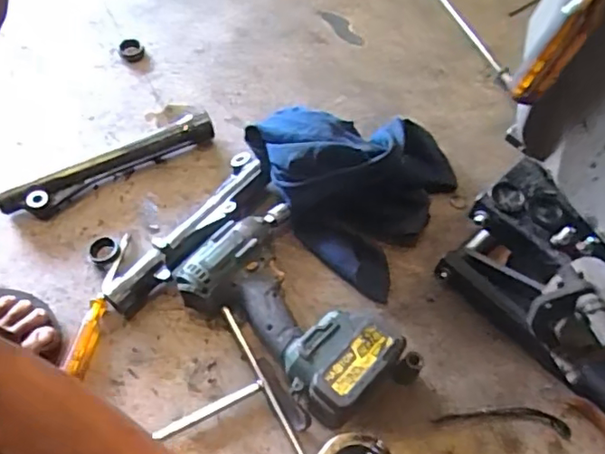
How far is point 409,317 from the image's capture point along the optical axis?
68.8 cm

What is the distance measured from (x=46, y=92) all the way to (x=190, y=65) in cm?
22.4

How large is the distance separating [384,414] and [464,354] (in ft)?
0.40

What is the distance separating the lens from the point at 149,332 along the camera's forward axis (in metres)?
0.66

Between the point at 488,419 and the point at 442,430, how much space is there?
0.174 feet

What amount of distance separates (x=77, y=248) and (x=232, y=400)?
280mm

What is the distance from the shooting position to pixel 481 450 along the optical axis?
61.3 centimetres

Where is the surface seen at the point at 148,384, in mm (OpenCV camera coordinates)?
(-170, 174, 624)

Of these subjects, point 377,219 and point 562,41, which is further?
point 377,219

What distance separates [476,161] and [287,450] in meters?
0.47

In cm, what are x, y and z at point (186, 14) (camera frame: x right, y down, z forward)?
(-19.0, -34.7, 92.8)

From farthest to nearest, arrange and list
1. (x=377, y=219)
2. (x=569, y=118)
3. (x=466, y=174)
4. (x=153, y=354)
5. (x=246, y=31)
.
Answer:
(x=246, y=31)
(x=466, y=174)
(x=377, y=219)
(x=153, y=354)
(x=569, y=118)

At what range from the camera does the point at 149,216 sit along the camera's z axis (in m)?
0.74

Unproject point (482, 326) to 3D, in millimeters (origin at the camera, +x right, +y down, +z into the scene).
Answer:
(216, 119, 701)

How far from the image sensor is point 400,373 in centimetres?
64.1

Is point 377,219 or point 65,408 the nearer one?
point 65,408

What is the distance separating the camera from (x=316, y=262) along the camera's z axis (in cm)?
70.8

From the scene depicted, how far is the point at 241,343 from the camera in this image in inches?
25.77

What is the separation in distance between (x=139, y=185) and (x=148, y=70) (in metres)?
0.21

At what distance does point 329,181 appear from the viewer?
2.192 feet

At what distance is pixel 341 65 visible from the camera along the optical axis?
87.2cm

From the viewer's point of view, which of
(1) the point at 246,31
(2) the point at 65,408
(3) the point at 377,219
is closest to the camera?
(2) the point at 65,408

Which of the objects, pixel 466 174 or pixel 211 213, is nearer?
pixel 211 213
